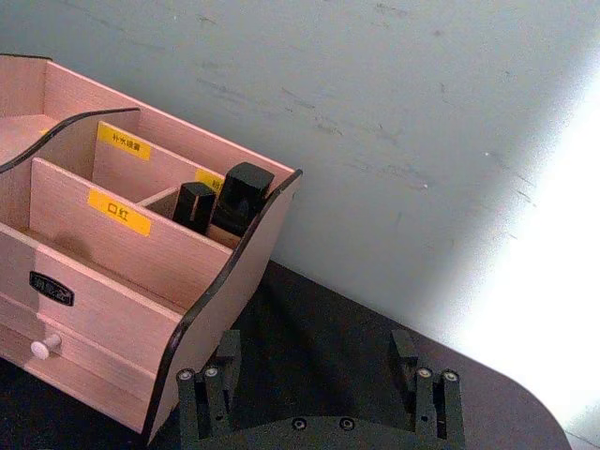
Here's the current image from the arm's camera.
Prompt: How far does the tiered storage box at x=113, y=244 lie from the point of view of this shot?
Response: 26.3 cm.

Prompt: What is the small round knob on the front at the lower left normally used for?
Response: Pulling a drawer open

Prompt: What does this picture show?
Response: A light wooden organizer with yellow labels and a couple of black items in it stands on a dark surface against a grey wall, with a black gripper in the foreground.

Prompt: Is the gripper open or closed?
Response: The gripper is open.

